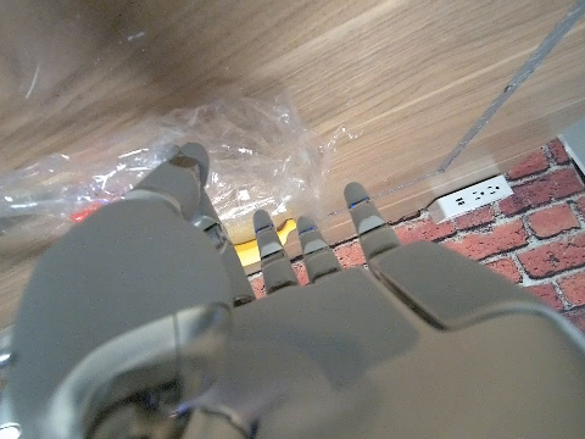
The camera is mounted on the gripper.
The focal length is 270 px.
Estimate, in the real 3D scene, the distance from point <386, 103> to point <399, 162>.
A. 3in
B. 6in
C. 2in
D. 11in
B
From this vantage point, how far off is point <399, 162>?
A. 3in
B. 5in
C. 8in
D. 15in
D
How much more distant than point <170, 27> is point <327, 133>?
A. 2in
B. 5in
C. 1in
B
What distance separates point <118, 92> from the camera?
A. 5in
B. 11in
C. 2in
A
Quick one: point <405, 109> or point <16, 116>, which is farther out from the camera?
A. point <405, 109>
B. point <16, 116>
A
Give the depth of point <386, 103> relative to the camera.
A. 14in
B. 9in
B
